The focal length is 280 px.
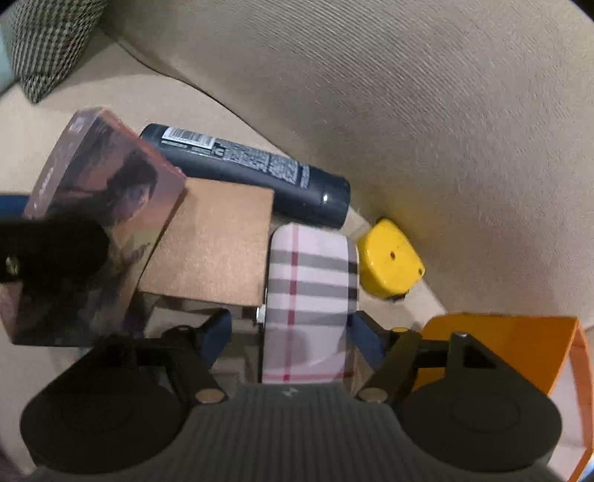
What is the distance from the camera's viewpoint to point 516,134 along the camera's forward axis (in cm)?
8.5

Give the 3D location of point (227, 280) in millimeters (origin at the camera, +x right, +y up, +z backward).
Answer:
(-31, -12, -117)

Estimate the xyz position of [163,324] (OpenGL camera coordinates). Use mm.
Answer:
(-72, -38, -131)

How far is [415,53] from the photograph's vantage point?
0.289 feet

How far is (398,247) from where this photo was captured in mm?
161

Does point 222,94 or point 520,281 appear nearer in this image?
point 520,281

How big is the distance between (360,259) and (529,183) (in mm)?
105

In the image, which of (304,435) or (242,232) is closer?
(304,435)

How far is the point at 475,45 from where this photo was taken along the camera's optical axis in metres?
0.071

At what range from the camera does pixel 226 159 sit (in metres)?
0.140

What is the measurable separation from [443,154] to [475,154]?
0.016 m

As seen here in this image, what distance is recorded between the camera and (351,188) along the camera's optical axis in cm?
15.6

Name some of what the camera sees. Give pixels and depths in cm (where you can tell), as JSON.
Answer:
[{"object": "bottle", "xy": [253, 174], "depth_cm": 14.3}, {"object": "tape measure", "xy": [390, 260], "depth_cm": 15.8}, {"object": "flat board", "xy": [215, 241]}, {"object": "sofa seat", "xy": [93, 100], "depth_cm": 15.1}, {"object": "checked case", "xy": [312, 297], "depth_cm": 14.1}, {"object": "backrest", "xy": [408, 111], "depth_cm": 10.8}]

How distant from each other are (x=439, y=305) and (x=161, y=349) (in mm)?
178

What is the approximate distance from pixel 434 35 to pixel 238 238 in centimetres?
12.6

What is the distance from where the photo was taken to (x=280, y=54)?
11.8 centimetres

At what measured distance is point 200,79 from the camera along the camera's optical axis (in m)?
0.154

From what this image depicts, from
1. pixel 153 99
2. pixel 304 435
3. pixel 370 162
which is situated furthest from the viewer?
pixel 153 99
